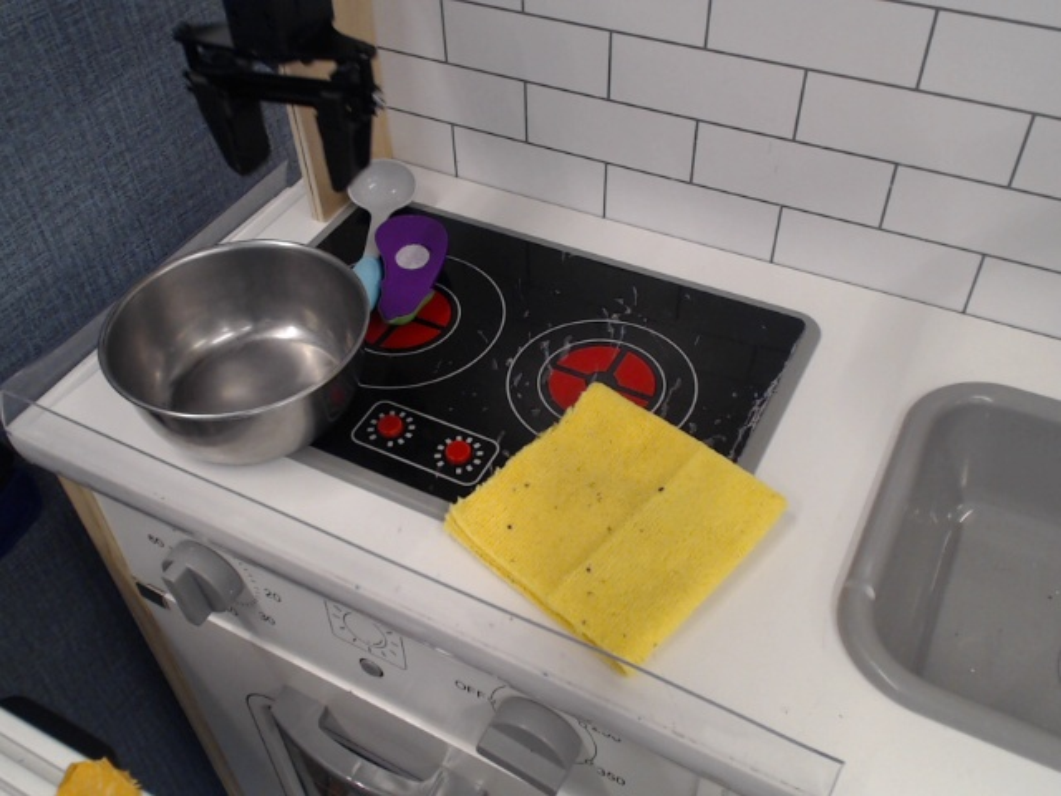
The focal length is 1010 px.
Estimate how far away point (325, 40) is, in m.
0.452
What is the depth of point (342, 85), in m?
0.449
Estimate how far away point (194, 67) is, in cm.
47.7
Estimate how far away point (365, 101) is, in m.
0.452
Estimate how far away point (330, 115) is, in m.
0.452
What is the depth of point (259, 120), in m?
0.502
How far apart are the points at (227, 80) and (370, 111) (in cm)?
7.5
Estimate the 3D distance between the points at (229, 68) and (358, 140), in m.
0.069
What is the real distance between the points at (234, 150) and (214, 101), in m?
0.025
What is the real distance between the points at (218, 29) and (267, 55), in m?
0.043
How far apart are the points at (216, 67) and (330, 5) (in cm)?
6.1
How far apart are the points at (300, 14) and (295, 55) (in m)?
0.021
